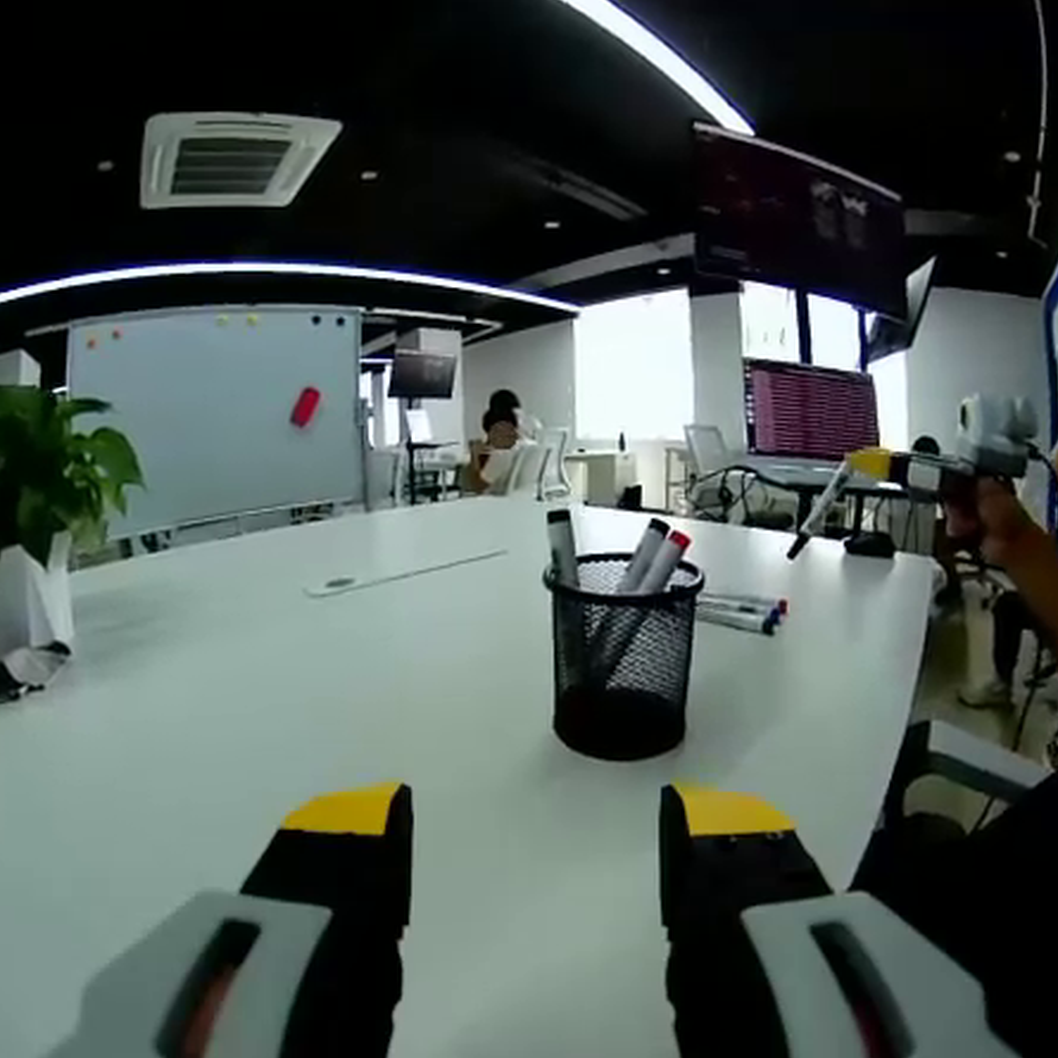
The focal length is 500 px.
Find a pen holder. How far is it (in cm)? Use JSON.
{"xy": [619, 645], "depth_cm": 24.6}
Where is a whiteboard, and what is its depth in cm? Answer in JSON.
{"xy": [200, 383], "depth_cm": 107.7}
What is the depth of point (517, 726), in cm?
30.4
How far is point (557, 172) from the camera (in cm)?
267.8
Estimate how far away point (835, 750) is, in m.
0.24
